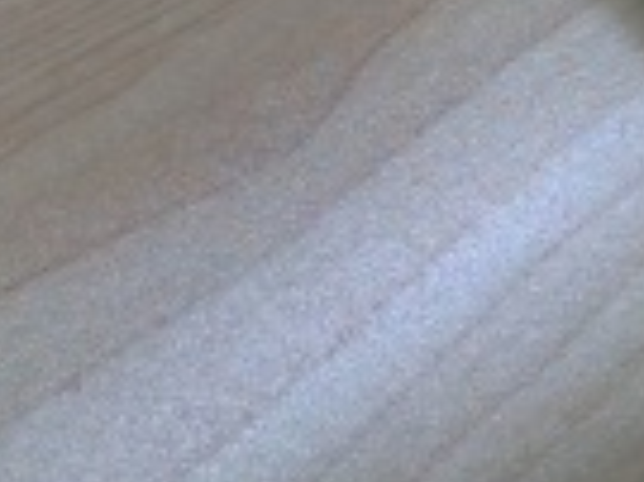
What's the distance from my viewpoint to the surface at <407, 193> in centimetres?
I'd say 11.0 cm.
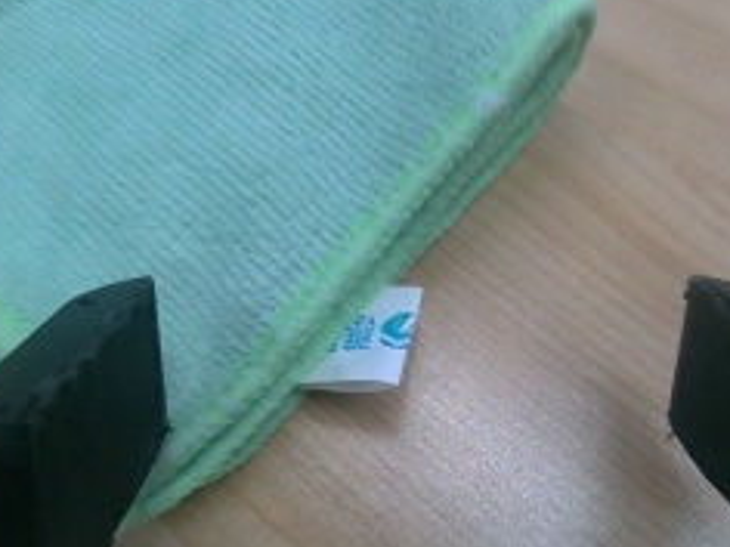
What's the distance from my viewpoint to the surface at <273, 35> in centimetres?
I'd say 11.2 cm.
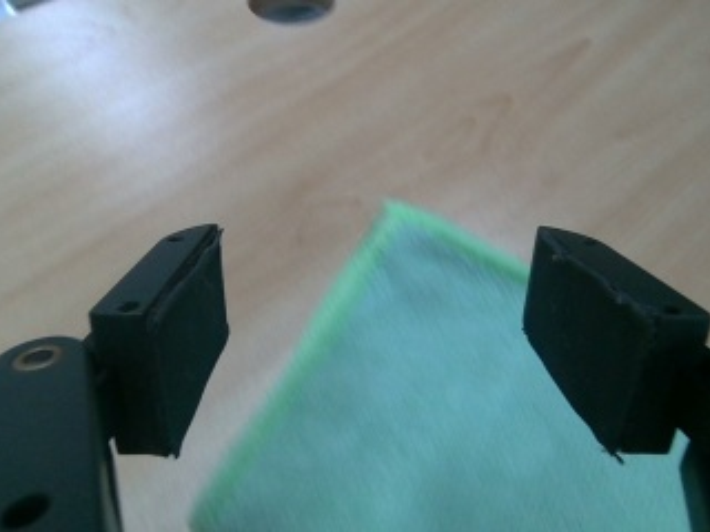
What's the distance from my viewpoint to the surface at <433, 364> in centimetres?
I'd say 16.0 cm.
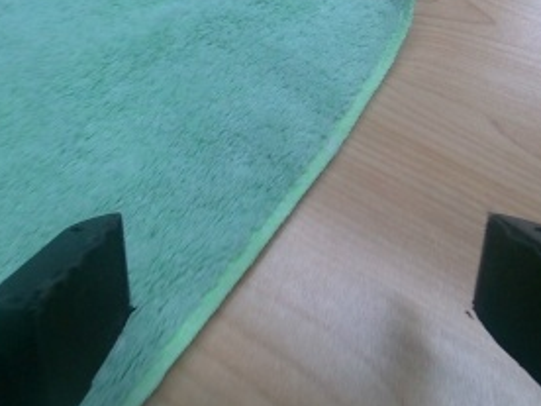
What's the distance from my viewpoint to the surface at <104, 134> in centimetres?
I'd say 15.9 cm.
